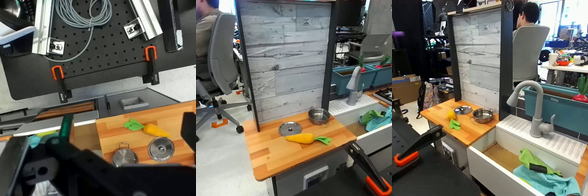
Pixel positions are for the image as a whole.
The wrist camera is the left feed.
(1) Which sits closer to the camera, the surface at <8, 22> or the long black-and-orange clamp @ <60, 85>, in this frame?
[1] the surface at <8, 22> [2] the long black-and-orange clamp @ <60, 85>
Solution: [1] the surface at <8, 22>
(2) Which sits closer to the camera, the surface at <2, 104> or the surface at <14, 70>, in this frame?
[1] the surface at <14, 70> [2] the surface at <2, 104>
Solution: [1] the surface at <14, 70>
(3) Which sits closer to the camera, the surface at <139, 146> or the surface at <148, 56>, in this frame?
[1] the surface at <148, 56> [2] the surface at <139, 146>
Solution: [1] the surface at <148, 56>
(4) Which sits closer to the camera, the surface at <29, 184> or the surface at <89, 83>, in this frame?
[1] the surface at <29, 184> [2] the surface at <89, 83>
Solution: [1] the surface at <29, 184>
